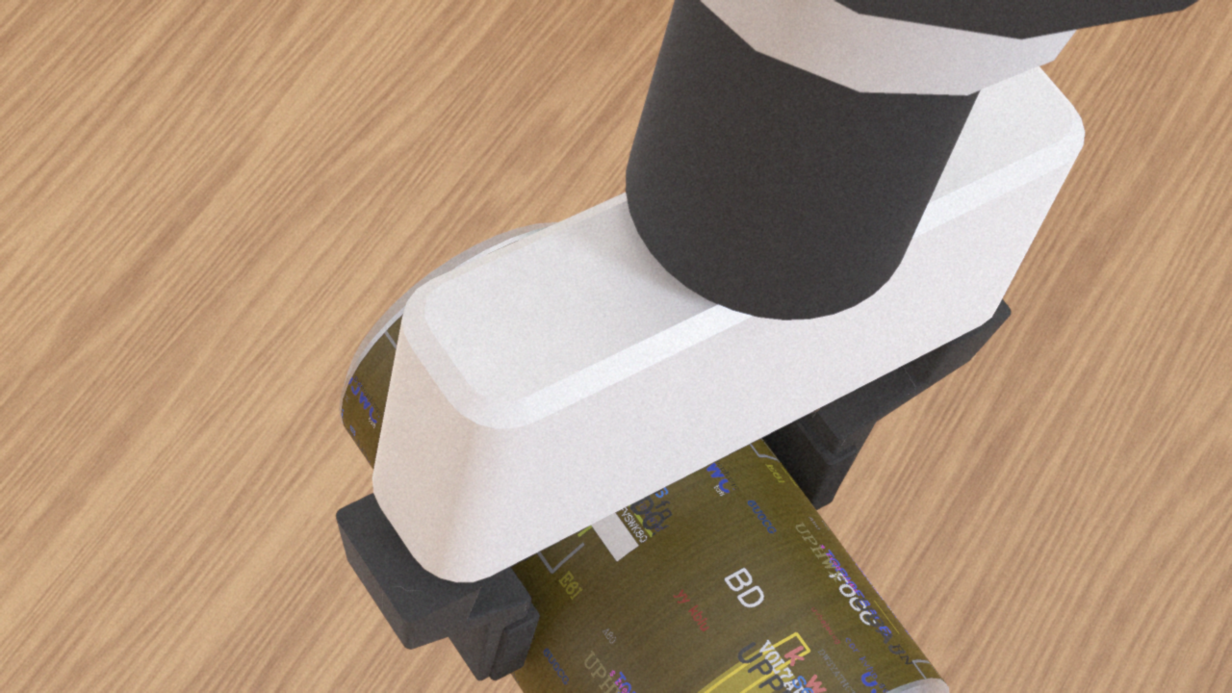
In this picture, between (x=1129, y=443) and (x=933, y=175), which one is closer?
(x=933, y=175)

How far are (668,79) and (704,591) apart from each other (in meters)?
0.124

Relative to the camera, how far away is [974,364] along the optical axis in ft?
5.273

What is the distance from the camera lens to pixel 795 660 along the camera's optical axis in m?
0.464

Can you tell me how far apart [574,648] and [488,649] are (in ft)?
0.052

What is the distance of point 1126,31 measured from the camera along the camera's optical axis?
180.0cm

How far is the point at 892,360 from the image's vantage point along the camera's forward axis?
46.0 centimetres

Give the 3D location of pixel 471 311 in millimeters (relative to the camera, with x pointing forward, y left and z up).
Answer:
(393, 22, 5)

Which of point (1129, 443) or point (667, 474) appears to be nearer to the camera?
point (667, 474)

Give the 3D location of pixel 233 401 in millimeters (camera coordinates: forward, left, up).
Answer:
(1583, 231, -33)

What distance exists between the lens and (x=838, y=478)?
50.9cm

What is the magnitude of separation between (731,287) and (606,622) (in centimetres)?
10.1

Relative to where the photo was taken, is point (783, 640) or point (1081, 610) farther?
point (1081, 610)

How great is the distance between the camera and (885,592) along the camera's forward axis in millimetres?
1498

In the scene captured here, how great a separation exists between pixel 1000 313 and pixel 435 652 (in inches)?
39.91

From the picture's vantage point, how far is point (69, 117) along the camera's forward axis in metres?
1.736

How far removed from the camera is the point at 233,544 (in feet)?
4.971

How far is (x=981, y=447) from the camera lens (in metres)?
1.566

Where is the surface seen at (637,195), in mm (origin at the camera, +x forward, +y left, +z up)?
(399, -3, 23)

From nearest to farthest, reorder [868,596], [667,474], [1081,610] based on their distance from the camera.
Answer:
[667,474] < [868,596] < [1081,610]

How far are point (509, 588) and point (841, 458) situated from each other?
7.5 cm

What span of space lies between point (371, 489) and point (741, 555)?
1082 millimetres

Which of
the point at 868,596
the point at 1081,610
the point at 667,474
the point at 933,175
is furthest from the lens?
the point at 1081,610
